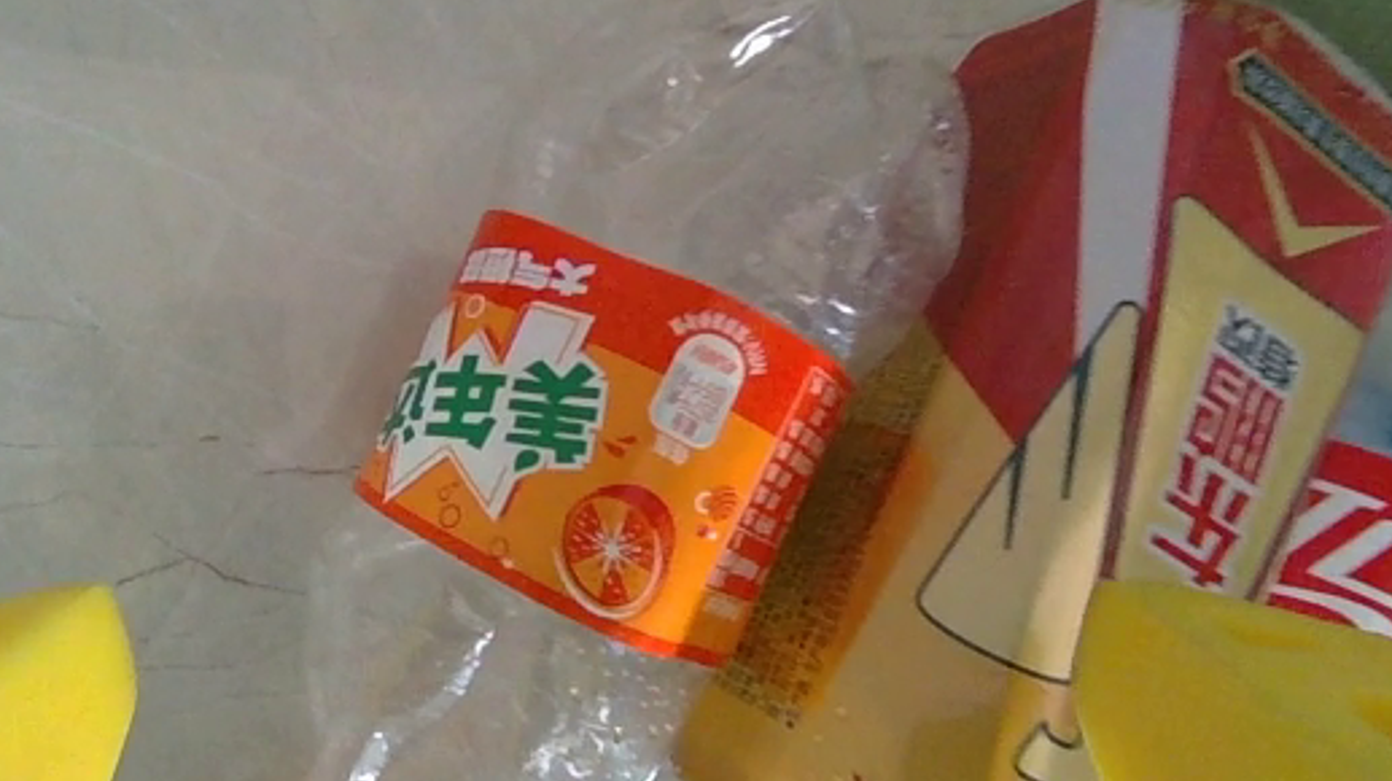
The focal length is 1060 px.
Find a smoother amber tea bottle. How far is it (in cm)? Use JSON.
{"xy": [1094, 453], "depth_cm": 13.5}
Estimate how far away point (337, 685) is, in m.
0.14
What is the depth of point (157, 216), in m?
0.16
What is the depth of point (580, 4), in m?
0.19
